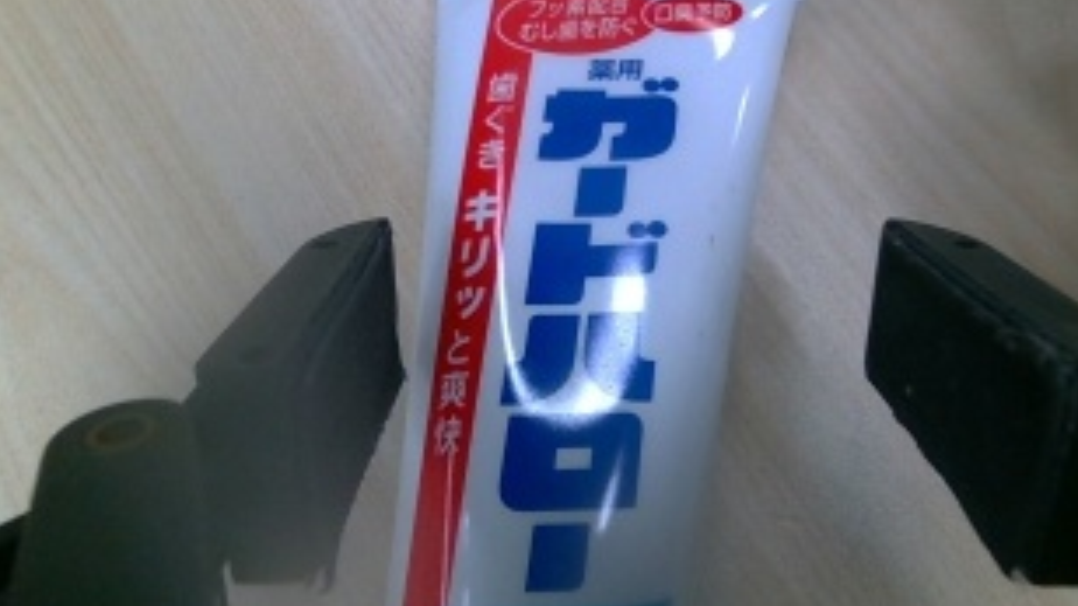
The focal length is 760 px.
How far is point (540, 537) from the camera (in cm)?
9.6
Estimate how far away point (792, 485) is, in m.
0.130
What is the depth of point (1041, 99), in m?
0.137
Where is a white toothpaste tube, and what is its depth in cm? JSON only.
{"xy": [610, 61], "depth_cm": 11.8}
